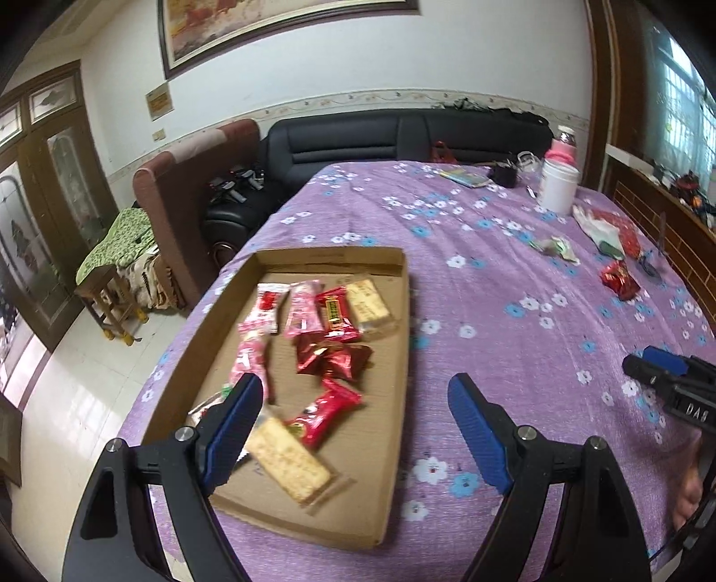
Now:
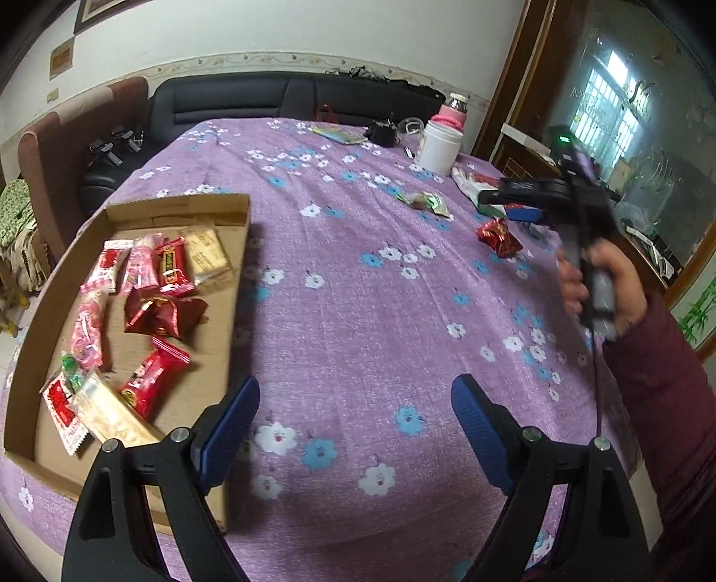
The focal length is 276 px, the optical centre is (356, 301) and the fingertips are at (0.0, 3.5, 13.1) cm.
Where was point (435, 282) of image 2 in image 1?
[568, 331]
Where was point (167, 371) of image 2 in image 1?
[338, 409]
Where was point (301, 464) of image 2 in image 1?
[448, 492]
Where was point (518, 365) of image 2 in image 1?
[632, 409]
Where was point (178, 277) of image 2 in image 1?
[344, 325]
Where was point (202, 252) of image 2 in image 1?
[363, 302]
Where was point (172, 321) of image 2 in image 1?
[344, 366]
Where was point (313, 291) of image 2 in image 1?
[467, 341]
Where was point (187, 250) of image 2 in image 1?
[348, 299]
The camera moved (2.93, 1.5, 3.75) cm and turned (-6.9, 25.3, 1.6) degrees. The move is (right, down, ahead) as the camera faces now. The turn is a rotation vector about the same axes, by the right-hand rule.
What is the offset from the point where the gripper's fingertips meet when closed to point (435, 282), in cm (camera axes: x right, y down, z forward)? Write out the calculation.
Match in image 1: (568, 331)
Lens distortion: too large to triangulate
Depth ≈ 29.8 cm
Right of the camera ≈ 8.9 cm
Down from the camera ≈ -2.1 cm
From the fingertips = (right, down, depth) − fingertips = (8.9, -2.1, 29.8) − (0.0, 3.5, 13.1) = (8.9, -5.6, 16.7) cm
Would the fingertips close on that exact spot? no
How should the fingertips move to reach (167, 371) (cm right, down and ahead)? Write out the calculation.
Match in image 1: (338, 409)
Lens distortion: too large to triangulate
Depth ≈ 15.2 cm
Right of the camera ≈ -13.0 cm
Down from the camera ≈ 4.8 cm
From the fingertips = (right, down, depth) − fingertips = (-13.0, 4.8, 15.2) − (0.0, 3.5, 13.1) = (-13.0, 1.3, 2.1) cm
Would the fingertips close on that exact spot? no
